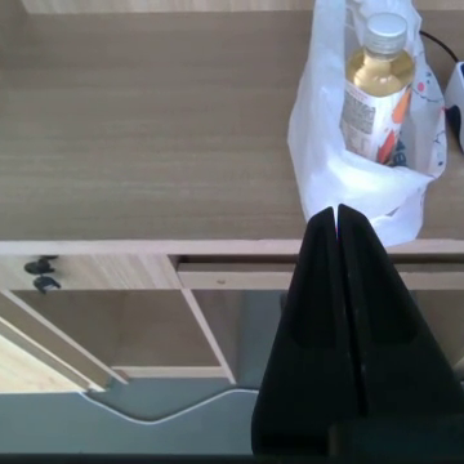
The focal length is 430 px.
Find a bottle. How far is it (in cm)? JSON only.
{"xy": [380, 63], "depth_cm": 41.9}
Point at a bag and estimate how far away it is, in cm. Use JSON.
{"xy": [340, 178], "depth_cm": 38.4}
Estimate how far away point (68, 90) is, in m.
0.64
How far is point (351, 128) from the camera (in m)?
0.48
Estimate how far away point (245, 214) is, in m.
0.51
